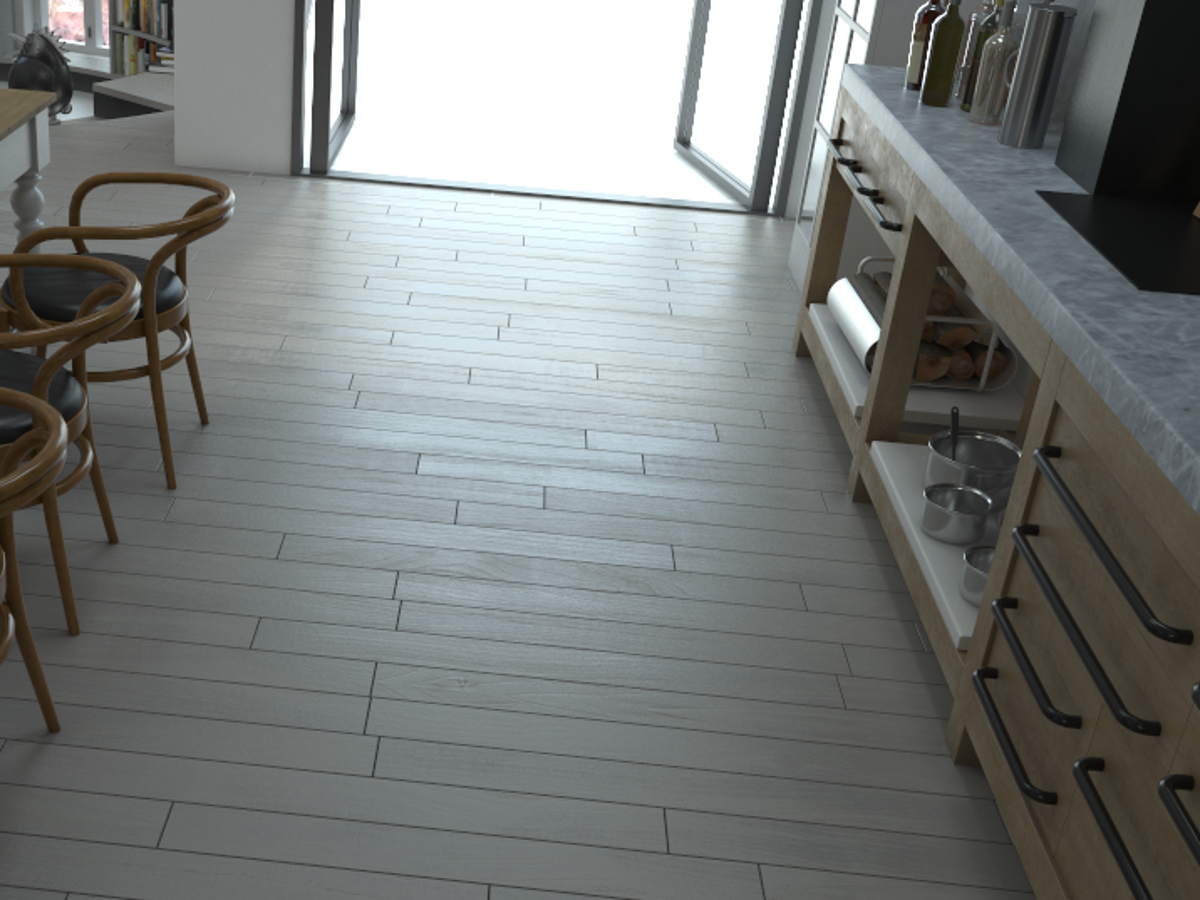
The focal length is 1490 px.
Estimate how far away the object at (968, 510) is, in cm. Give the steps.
Edge pixels: (922, 513), (1002, 513)
Actual size ≈ 18.5 cm
Size in the image = 1002 - 922 = 80 px
Depth = focal length × actual size / size in the image = 1490 × 18.5 / 80 = 344.6 cm
